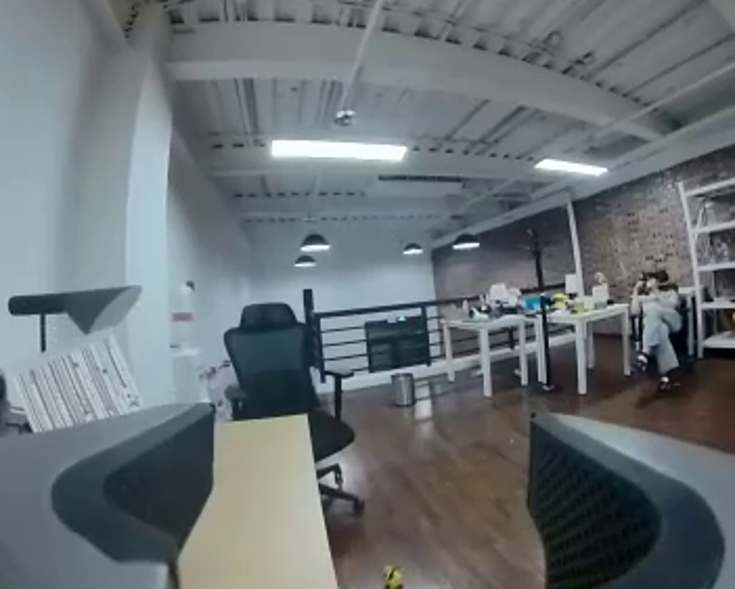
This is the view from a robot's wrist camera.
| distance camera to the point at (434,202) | 480.3 centimetres. |
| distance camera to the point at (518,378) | 338.0 centimetres. |
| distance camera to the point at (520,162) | 413.8 centimetres. |
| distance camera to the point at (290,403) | 177.5 centimetres. |
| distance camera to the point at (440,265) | 524.3 centimetres. |
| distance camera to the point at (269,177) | 401.7 centimetres. |
